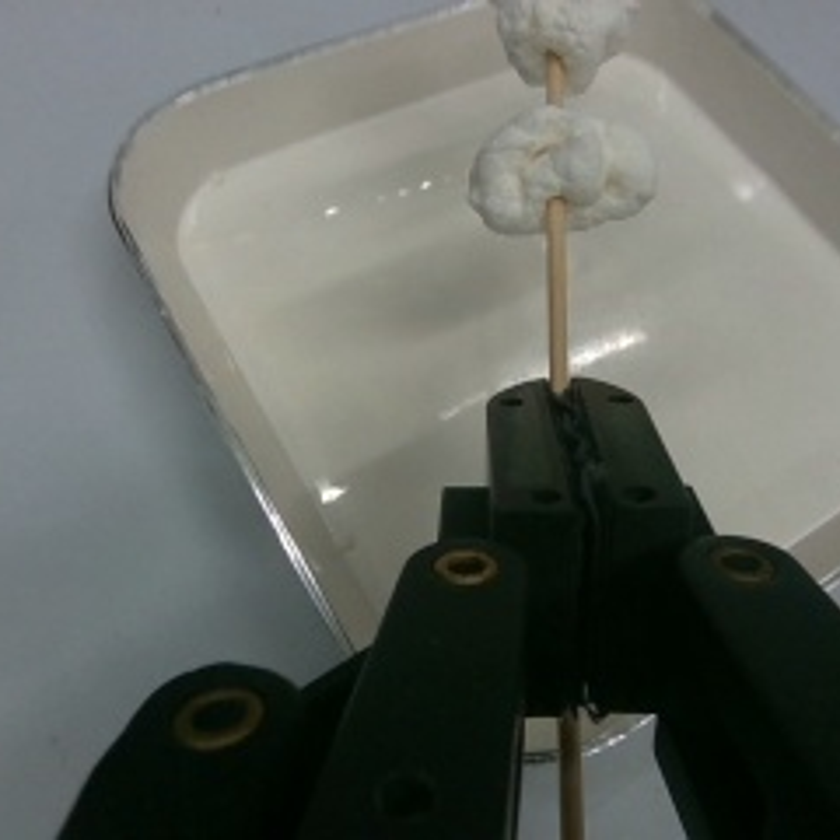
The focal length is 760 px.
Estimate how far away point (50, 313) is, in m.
0.15
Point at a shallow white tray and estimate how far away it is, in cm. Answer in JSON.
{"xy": [810, 330], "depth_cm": 16.9}
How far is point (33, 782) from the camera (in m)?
0.12
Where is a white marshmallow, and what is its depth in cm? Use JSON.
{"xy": [561, 152], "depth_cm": 9.7}
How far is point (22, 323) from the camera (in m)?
0.15
